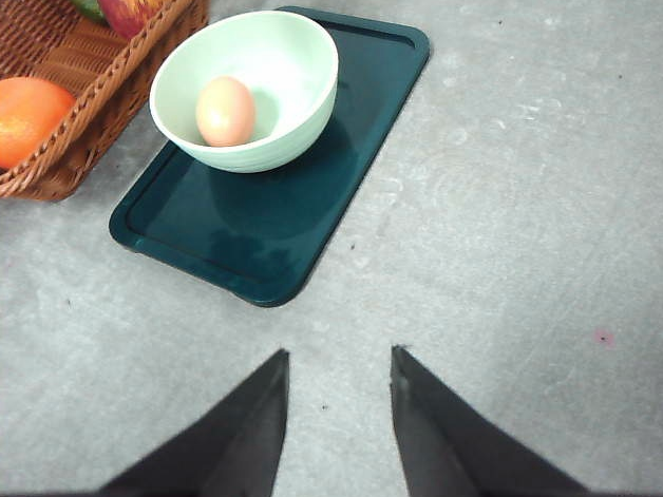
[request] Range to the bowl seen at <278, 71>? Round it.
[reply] It's roughly 38 cm from the lens.
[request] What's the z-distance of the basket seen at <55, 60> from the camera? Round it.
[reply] That's 47 cm.
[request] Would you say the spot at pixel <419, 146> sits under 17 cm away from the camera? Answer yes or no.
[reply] no
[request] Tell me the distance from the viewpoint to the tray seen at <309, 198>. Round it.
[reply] Its depth is about 34 cm.
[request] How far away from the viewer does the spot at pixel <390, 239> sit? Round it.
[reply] Approximately 32 cm.
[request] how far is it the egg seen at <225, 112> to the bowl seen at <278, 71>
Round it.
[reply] That's roughly 6 cm.
